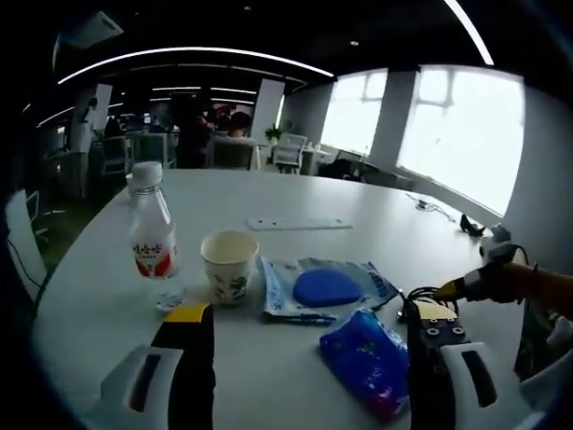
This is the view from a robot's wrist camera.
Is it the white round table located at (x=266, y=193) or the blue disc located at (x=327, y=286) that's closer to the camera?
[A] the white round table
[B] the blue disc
[B]

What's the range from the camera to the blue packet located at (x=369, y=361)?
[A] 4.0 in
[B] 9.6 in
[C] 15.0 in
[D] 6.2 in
[D]

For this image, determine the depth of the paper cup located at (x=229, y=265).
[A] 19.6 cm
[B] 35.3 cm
[A]

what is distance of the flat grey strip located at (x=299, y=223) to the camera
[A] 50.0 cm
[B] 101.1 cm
[A]

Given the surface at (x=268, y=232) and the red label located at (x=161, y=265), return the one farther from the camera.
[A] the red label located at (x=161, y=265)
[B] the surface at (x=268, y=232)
[B]

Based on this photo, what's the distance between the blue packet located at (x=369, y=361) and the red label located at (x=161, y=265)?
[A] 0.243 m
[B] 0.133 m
[A]

